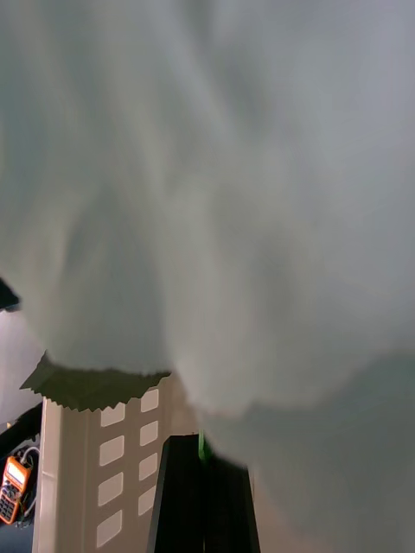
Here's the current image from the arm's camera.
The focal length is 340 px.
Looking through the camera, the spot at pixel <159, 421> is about 277 millimeters away.
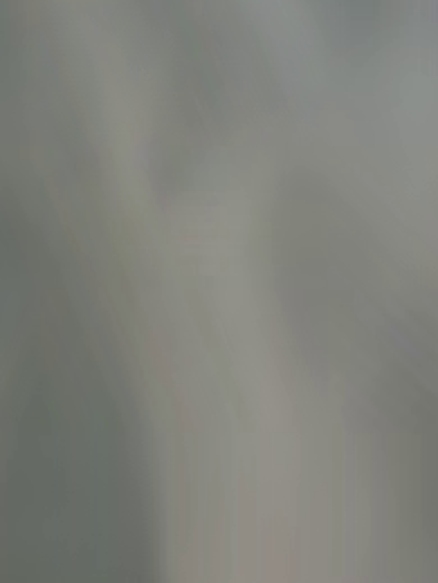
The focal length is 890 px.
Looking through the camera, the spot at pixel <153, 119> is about 216 millimeters away.
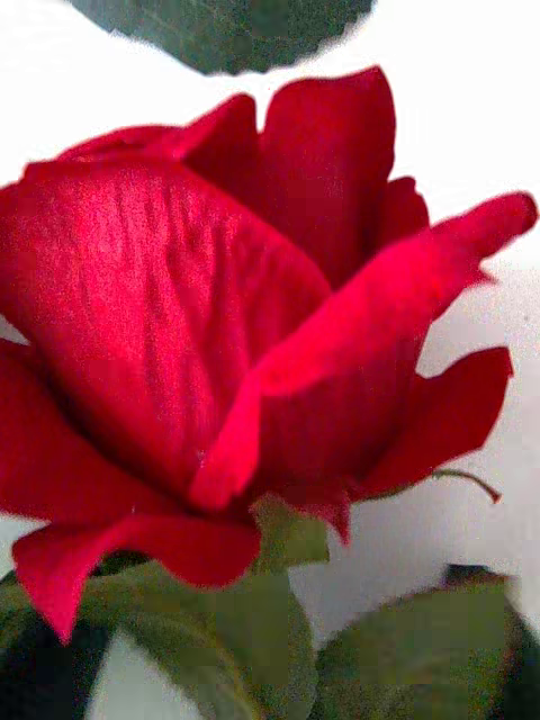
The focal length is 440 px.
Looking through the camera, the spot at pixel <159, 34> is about 114 millimeters away.
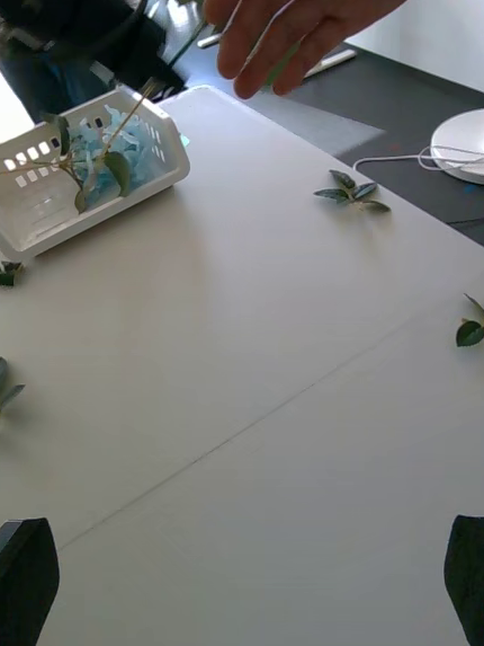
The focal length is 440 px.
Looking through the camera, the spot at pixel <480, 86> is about 2209 millimeters away.
